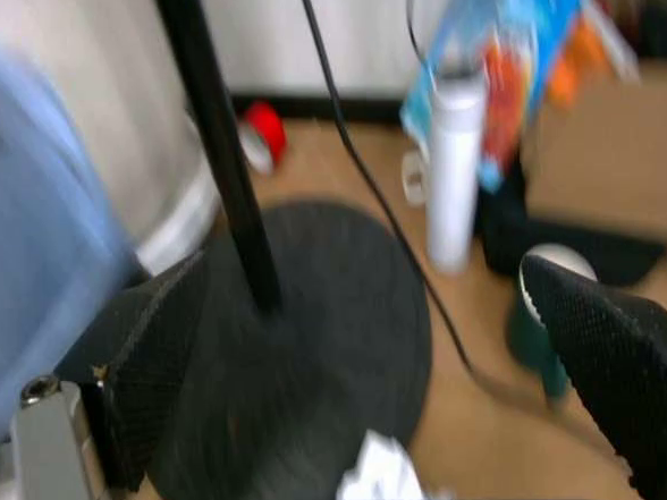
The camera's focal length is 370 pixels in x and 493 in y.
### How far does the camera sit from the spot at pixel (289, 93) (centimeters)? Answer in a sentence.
The spot at pixel (289, 93) is at a depth of 78.8 centimeters.

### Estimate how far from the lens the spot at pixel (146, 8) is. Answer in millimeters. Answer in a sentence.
Measured from the camera, the spot at pixel (146, 8) is 444 millimeters away.

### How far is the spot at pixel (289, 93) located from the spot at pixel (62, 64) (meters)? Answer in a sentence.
The spot at pixel (289, 93) and the spot at pixel (62, 64) are 0.467 meters apart.

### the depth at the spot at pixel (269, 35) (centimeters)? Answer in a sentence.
The camera sees the spot at pixel (269, 35) at a depth of 75.2 centimeters.

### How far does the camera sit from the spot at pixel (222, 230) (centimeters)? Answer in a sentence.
The spot at pixel (222, 230) appears at a camera distance of 64.3 centimeters.

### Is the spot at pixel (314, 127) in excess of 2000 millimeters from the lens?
No

